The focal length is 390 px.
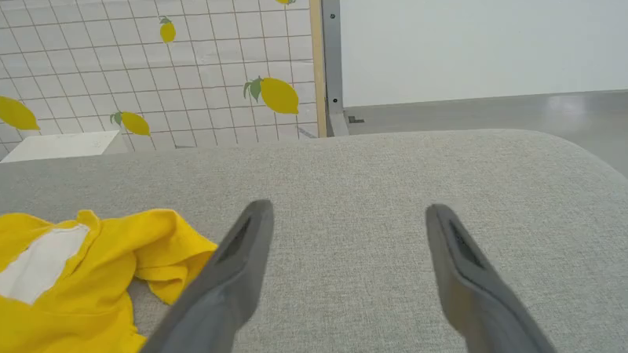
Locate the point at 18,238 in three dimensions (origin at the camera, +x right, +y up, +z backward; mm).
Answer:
(-200, -42, -268)

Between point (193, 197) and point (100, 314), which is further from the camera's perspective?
point (193, 197)

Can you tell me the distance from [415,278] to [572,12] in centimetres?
104.2

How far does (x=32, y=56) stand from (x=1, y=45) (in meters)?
0.059

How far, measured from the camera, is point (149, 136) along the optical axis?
2.982 feet

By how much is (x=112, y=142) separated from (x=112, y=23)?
25.1 cm

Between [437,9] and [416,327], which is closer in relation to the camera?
[416,327]

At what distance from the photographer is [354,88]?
3.438 feet

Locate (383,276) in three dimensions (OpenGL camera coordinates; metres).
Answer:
(0.044, -0.063, -0.242)

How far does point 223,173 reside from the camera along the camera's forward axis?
1.153 feet

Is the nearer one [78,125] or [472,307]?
[472,307]

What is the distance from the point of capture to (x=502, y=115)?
3.560 ft

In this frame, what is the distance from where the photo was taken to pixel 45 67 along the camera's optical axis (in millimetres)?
808

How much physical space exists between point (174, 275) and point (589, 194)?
343 mm

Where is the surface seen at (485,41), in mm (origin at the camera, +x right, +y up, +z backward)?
(448, 351, -980)

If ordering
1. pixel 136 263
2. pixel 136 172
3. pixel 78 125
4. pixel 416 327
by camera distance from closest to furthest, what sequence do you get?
pixel 416 327
pixel 136 263
pixel 136 172
pixel 78 125

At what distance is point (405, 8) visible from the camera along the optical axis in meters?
0.930

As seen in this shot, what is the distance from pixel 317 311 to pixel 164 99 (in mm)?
751

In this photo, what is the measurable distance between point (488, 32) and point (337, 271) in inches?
37.28

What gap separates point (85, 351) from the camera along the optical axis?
212mm

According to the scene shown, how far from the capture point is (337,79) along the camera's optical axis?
1006 millimetres

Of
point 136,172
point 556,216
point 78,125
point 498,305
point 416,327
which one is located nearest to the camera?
point 498,305

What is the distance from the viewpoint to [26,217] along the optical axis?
0.927 feet
